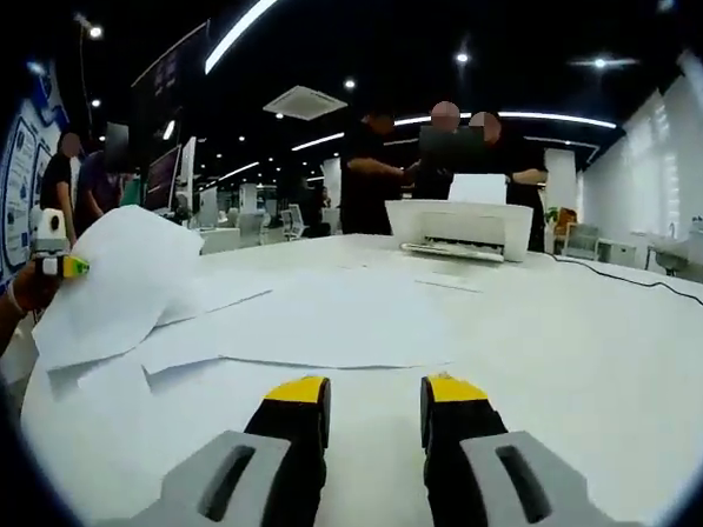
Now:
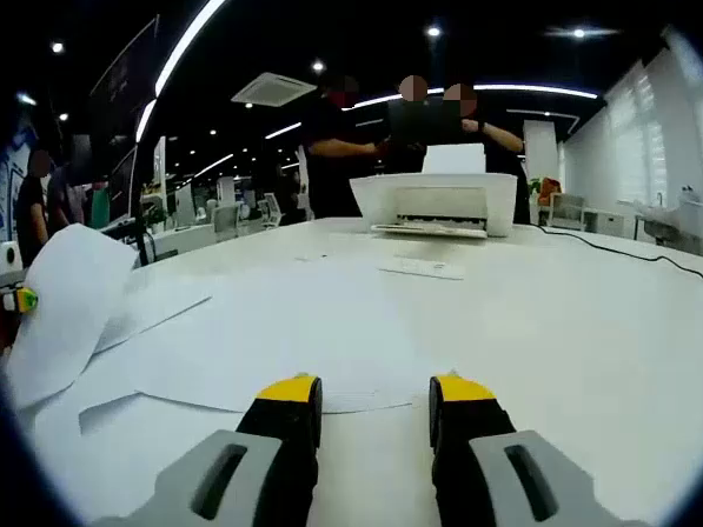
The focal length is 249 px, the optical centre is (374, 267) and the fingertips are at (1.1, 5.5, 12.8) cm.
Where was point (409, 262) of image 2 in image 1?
[433, 279]
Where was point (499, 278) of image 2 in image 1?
[513, 293]
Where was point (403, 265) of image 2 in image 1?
[428, 281]
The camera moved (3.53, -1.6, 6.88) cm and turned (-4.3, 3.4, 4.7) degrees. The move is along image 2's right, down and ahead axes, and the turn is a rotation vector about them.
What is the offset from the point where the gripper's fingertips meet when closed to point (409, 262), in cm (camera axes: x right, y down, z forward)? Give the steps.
Match in image 1: (433, 279)
Lens distortion: too large to triangulate
Depth ≈ 35.9 cm
Right of the camera = (x - centre x) · depth / focal length = (409 - 374) · 35.9 / 249 = 5.0 cm
Down from the camera = (y - centre y) · depth / focal length = (262 - 267) · 35.9 / 249 = -0.7 cm
Offset = (right, down, depth) - fingertips = (5.0, -0.7, 35.9) - (1.1, 5.5, 12.8) = (3.9, -6.2, 23.1) cm
Is that point where the fingertips would close? no
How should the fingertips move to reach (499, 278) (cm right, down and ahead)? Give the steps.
Match in image 1: (513, 293)
Lens distortion: too large to triangulate
Depth ≈ 27.4 cm
Right of the camera ≈ 15.2 cm
Down from the camera ≈ 1.3 cm
Offset = (right, down, depth) - fingertips = (15.2, 1.3, 27.4) - (1.1, 5.5, 12.8) = (14.1, -4.2, 14.6) cm
Is that point where the fingertips would close? no
